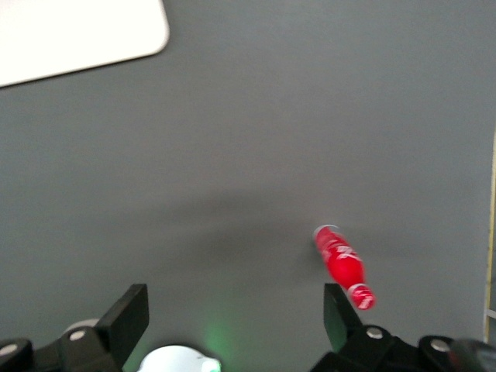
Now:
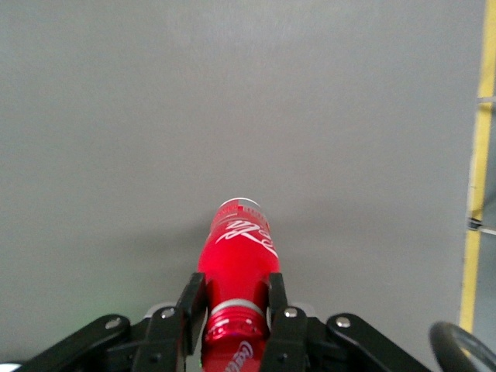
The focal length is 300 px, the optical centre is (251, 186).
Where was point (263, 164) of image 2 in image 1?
[342, 197]
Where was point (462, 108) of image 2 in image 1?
[483, 144]
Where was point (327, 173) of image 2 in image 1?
[387, 199]
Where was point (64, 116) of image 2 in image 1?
[204, 179]
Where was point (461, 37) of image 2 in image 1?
[480, 97]
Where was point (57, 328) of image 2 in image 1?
[199, 321]
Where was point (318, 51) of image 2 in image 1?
[379, 118]
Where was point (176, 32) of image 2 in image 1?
[281, 115]
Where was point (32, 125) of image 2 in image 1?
[182, 187]
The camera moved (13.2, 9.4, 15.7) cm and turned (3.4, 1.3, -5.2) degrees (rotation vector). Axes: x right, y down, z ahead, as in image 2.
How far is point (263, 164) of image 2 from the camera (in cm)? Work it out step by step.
In image 1: (342, 197)
Lens distortion: small
Corrected for the turn = (342, 197) rotated by (-3.4, -1.3, 5.2) degrees = (333, 223)
Parallax in x = 333 - 263 = 70 px
Pixels from centre = 333 - 251 = 82 px
Depth = (focal length · move right - pixels from centre · move ahead) / parallax = (300 · 13.2 - 82 · 15.7) / 70 = (3960 - 1287.4) / 70 = 2672.6 / 70 = 38.2 cm
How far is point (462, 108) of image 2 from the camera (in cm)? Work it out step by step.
In image 1: (483, 144)
Lens distortion: small
Corrected for the turn = (483, 144) rotated by (-3.4, -1.3, 5.2) degrees = (473, 183)
Parallax in y = 183 - 108 = 75 px
Pixels from centre = 183 - 186 = -3 px
Depth = (focal length · move down - pixels from centre · move ahead) / parallax = (300 · 9.4 - (-3) · 15.7) / 75 = (2820 - (-47.1)) / 75 = 2867.1 / 75 = 38.2 cm
